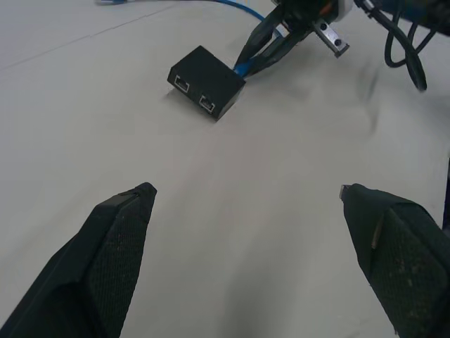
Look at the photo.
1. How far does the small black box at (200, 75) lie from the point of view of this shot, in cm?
The depth is 24.0 cm.
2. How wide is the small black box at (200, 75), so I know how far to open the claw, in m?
Around 0.059 m across.
